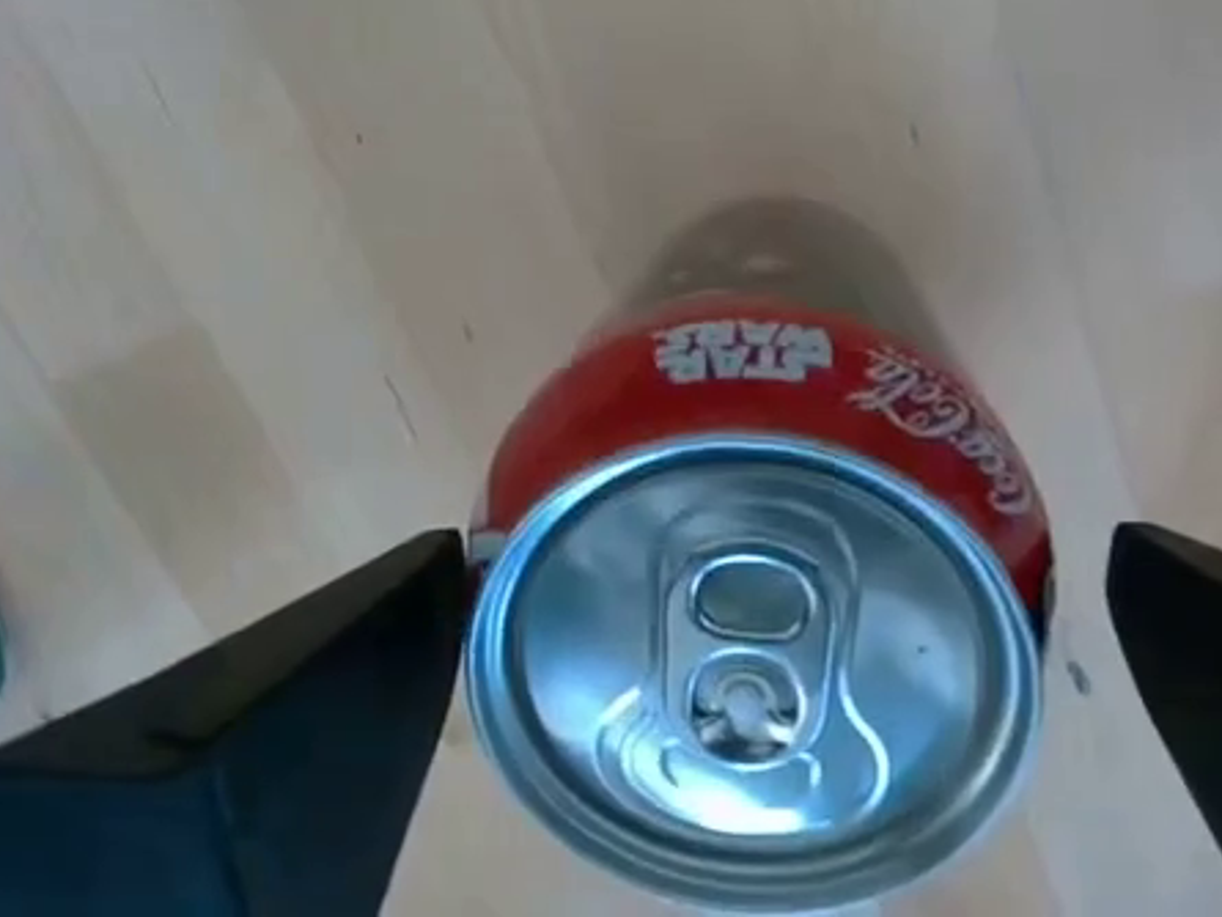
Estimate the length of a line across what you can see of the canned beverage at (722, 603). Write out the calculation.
True span: about 6.7 cm
Edge pixels: (490, 751), (1000, 427)
Span in pixels = sqrt((1000 - 490)^2 + (751 - 427)^2) = 604 px
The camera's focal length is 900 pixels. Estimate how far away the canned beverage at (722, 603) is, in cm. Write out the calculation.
Depth = focal length * true span / span in pixels = 900 * 6.7 / 604 = 10.0 cm
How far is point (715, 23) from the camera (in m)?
0.176
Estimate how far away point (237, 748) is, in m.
0.062
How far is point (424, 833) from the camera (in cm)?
25.8
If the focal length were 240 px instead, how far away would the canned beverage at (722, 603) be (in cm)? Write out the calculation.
Depth = focal length * true span / span in pixels = 240 * 6.7 / 604 = 2.7 cm
